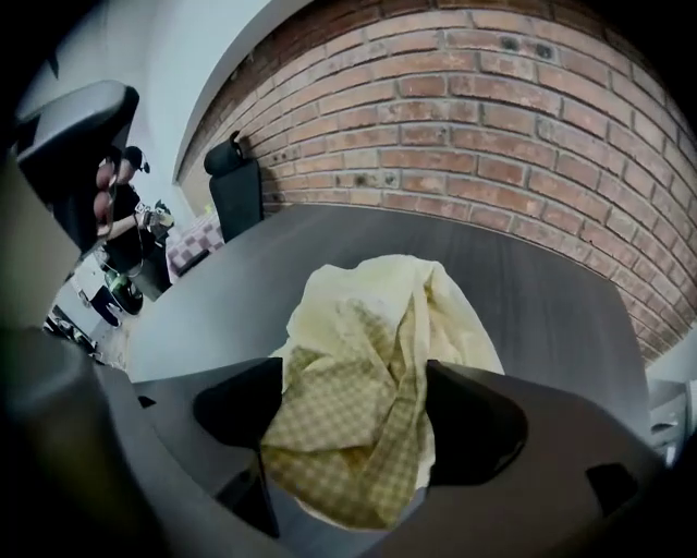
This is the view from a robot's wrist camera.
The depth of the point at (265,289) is 29.4 centimeters.
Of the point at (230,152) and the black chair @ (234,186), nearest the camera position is the point at (230,152).
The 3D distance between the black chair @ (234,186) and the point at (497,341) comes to 103.1 centimeters.
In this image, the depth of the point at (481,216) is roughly 32.4 centimeters.
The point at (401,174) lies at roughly 37.9 centimeters from the camera.
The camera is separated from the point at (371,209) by 48.5 centimeters.
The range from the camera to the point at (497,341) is 16.1 centimeters.
